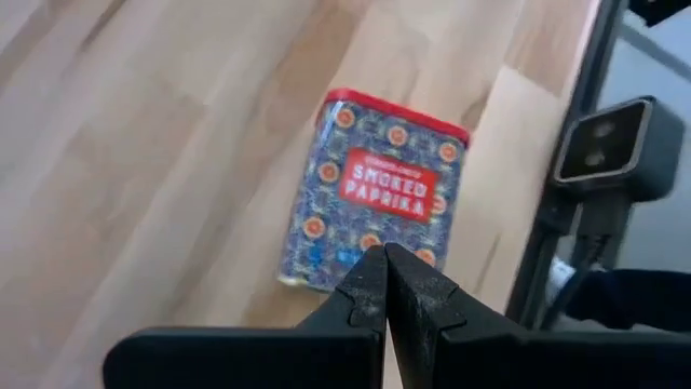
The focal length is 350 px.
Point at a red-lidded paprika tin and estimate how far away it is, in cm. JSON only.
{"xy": [373, 195], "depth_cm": 13.9}
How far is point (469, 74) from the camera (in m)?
0.209
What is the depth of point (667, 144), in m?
0.164
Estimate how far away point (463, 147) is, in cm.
15.0
